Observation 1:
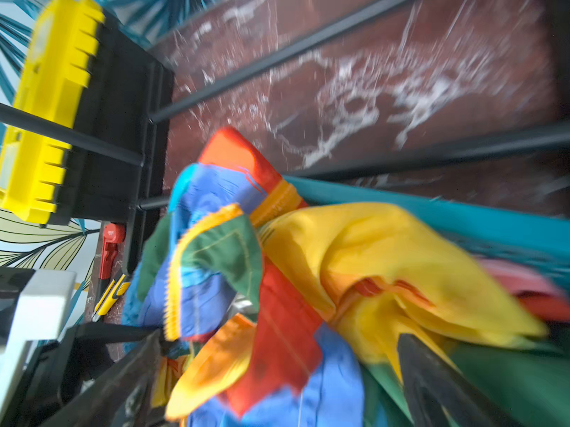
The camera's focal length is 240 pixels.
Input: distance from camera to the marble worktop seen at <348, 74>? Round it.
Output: Approx. 11 inches
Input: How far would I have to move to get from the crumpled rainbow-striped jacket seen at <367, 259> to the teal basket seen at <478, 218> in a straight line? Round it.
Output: Approx. 2 inches
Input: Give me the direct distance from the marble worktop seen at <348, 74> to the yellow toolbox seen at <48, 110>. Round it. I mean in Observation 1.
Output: Approx. 18 inches
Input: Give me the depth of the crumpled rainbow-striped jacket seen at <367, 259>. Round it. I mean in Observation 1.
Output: Approx. 5 inches
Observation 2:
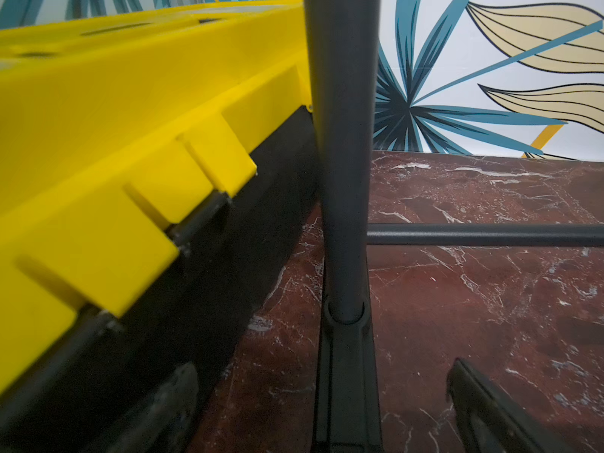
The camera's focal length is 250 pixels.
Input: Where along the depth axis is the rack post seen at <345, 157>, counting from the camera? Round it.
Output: Approx. 4 inches
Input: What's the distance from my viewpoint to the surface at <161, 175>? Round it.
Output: Approx. 3 inches
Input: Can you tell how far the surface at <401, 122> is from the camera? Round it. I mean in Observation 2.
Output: Approx. 16 inches
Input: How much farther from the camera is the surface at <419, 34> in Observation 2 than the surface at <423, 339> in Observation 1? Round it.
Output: 8 inches
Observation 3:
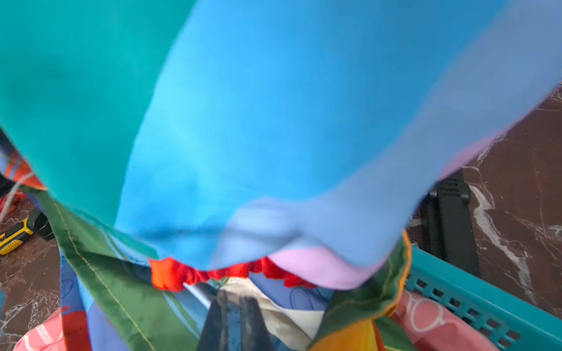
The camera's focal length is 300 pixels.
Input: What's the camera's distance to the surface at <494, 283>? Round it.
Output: Approx. 13 inches
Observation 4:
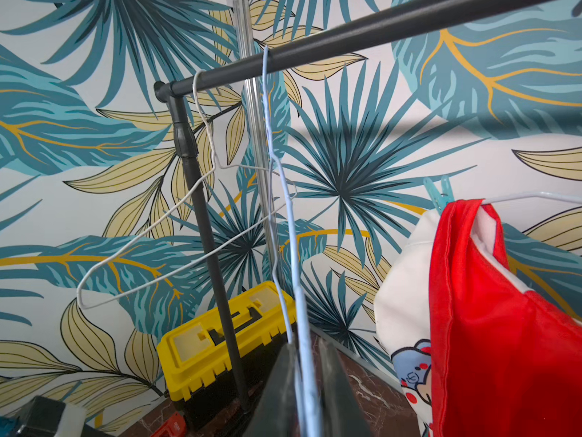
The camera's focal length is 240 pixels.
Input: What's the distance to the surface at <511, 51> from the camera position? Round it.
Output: Approx. 13 inches
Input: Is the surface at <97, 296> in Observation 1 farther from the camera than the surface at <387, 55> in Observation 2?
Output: Yes
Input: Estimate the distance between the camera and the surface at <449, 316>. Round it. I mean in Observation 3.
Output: Approx. 9 inches
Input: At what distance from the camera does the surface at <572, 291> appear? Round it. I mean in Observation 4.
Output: Approx. 14 inches
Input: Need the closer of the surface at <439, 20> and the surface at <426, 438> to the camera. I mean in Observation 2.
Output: The surface at <426, 438>
